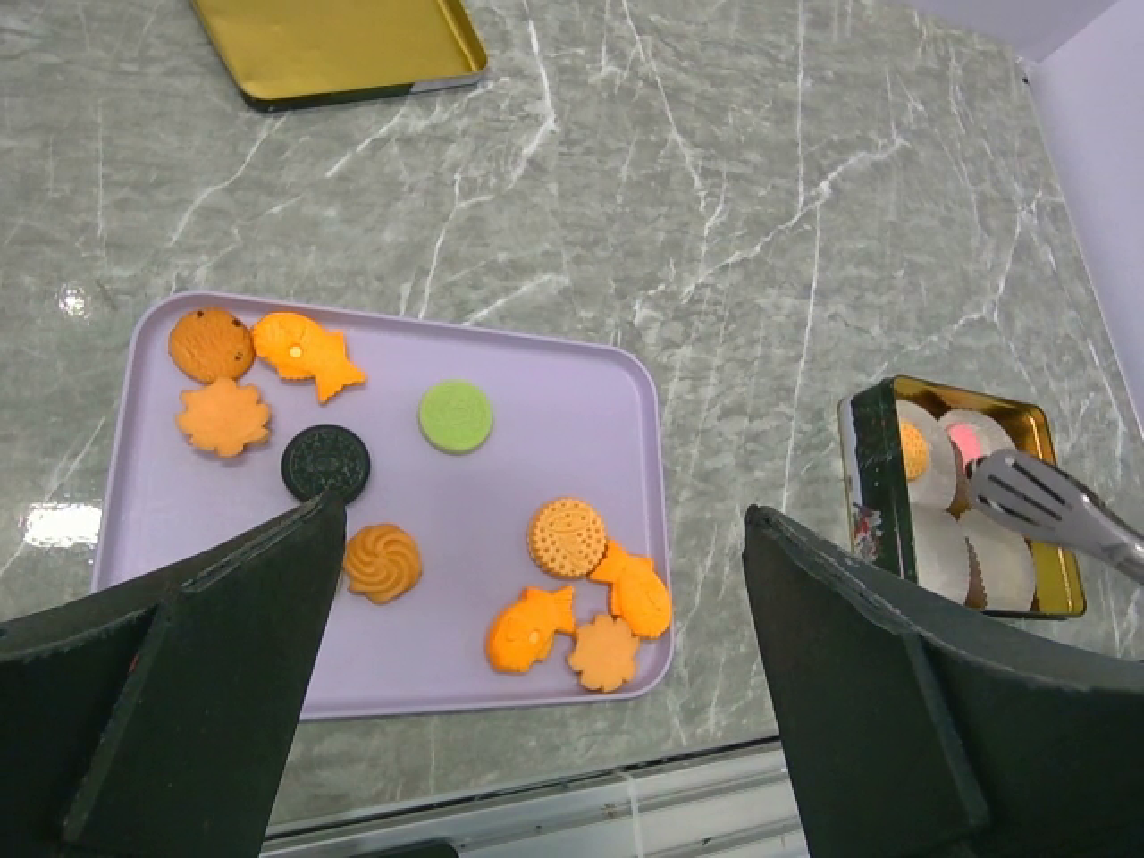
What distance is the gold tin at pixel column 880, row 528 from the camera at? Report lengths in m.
~0.494 meters
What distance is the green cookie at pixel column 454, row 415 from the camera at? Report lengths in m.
~0.417 meters
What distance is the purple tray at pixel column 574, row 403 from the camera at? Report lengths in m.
~0.456 meters
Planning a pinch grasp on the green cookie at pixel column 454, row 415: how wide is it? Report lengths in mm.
~44 millimeters
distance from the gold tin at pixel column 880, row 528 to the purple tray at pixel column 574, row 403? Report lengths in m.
~0.237 meters
